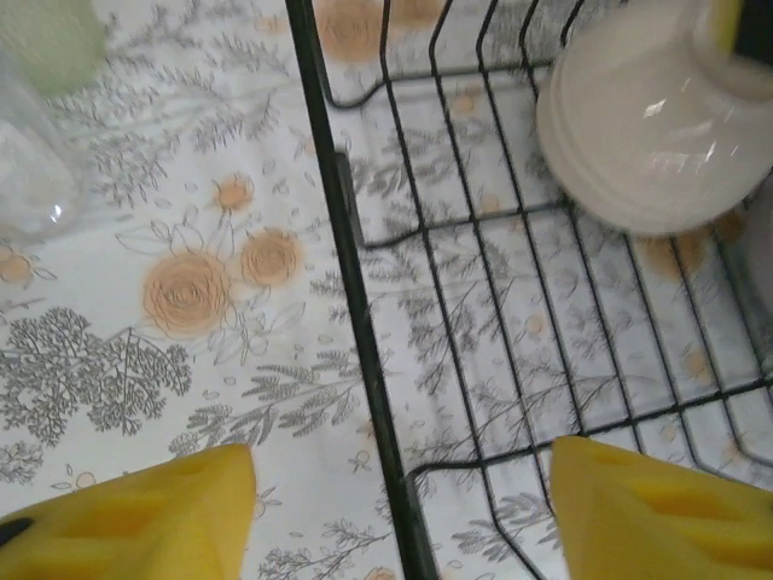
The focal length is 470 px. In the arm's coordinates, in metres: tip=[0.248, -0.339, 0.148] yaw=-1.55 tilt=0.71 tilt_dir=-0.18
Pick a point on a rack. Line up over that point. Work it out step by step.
Rack: at (522, 65)
Going straight down, the gripper lands at: (350, 431)
Gap right in the image ≈ 0.099 m
Gap up in the image ≈ 0.206 m
Image right, in the arm's axes = (cos(yaw), sin(yaw)) = (cos(-1.55), sin(-1.55)) = (0.021, -1.000)
Image up, in the arm's axes = (-sin(yaw), cos(yaw)) = (1.000, 0.021)
Move = gap right · image right + gap up · image up = 0.099 · (0.021, -1.000) + 0.206 · (1.000, 0.021) = (0.208, -0.095) m
New position = tip + move = (0.248, -0.339) + (0.208, -0.095) = (0.456, -0.434) m
Distance to move = √(0.208² + (-0.095)²) = 0.229 m
Lined up before moving (within 0.02 m)? 0.229 ≥ 0.02, so no
